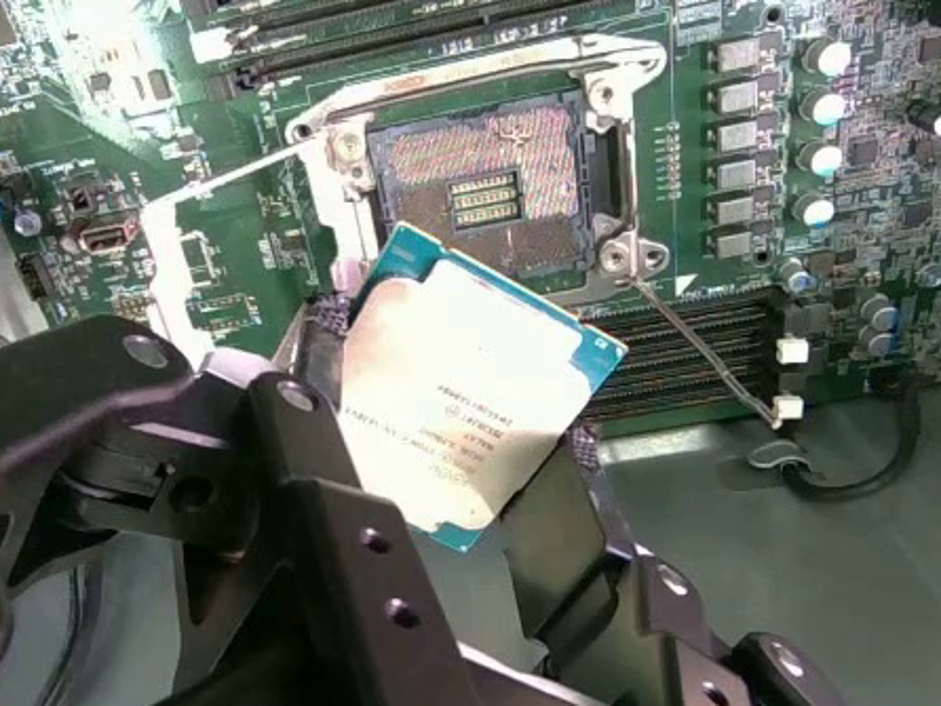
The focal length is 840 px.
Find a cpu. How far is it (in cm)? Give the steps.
Location: (467, 397)
Opposite edges: (347, 335), (548, 452)
Apparent span = √((548 − 347)² + (452 − 335)²) = 233 px
True span ≈ 4.1 cm
Depth = focal length × true span ÷ apparent span = 840 × 4.1 ÷ 233 = 14.8 cm
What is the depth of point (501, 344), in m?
0.14
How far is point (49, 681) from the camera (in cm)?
24.3
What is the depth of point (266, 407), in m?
0.11
